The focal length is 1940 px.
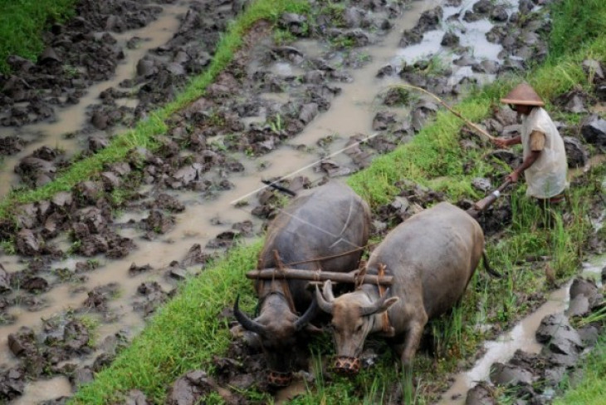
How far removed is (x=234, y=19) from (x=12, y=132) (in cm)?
620

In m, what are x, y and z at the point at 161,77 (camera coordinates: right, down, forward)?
(-1.89, -1.66, 25.89)

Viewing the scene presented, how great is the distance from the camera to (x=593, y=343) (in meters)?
15.1

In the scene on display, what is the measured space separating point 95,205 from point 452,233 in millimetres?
6206

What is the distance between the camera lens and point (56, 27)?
29078 millimetres

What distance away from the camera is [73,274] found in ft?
62.1

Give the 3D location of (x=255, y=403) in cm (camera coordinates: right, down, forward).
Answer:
(-37, 154, 1492)

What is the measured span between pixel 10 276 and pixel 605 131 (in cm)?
645

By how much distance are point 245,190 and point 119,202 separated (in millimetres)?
1393

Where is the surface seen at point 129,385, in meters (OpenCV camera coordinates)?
(-1.37, 1.43, 15.25)

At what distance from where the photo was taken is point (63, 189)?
21391mm

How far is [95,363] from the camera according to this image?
53.5 ft

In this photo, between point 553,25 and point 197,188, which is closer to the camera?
point 197,188

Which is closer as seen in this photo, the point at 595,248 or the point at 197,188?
the point at 595,248

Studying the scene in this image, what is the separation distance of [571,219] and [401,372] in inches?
154

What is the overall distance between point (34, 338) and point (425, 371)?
12.5 ft

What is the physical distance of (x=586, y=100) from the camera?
2237cm

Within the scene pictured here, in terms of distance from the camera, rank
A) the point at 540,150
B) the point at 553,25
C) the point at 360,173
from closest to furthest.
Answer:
the point at 540,150, the point at 360,173, the point at 553,25

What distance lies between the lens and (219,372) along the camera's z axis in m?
15.6

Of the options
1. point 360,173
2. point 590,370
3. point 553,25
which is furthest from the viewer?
point 553,25

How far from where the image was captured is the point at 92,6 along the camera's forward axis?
30.3m

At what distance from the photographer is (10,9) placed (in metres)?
29.1

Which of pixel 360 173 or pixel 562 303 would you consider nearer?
pixel 562 303
